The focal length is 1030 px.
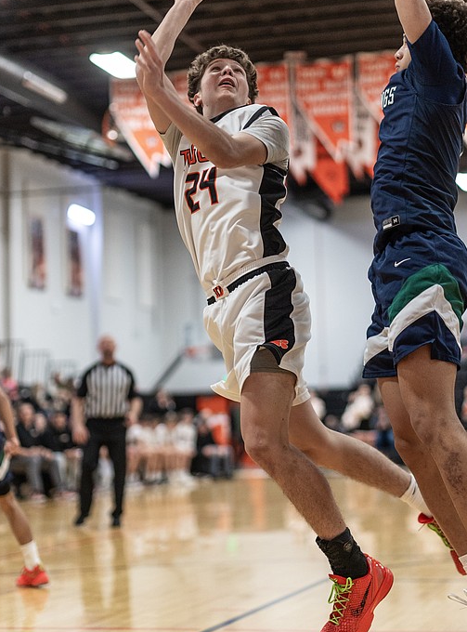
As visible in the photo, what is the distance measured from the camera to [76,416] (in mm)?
11389

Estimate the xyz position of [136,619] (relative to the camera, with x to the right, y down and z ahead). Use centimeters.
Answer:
(-47, 149, 511)

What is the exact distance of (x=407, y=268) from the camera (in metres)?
3.25

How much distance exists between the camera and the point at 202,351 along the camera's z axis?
28.1 metres

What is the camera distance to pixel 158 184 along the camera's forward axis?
25.8 metres

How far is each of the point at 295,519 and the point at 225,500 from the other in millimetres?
3850

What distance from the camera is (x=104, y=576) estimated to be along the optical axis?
6793mm

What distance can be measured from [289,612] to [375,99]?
9418mm

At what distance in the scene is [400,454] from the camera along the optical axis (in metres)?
3.61

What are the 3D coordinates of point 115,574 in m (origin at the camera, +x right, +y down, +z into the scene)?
(-0.78, 1.71, 6.90)

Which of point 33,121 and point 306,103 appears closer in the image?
point 306,103

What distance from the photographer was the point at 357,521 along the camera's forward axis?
9.84 metres

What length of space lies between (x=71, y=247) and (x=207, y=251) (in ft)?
65.8

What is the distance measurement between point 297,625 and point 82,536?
5229mm

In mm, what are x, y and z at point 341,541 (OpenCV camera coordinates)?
(360, 750, 3446)

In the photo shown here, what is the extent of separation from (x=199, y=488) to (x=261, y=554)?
33.0ft

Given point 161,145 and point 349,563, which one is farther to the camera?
point 161,145

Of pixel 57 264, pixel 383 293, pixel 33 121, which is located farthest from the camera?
pixel 57 264

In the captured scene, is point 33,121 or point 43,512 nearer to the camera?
point 43,512

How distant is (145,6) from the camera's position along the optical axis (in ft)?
42.3

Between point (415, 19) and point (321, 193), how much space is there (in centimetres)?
2375

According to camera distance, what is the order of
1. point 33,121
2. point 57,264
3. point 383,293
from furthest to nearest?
point 57,264 → point 33,121 → point 383,293

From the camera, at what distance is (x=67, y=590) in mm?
6203
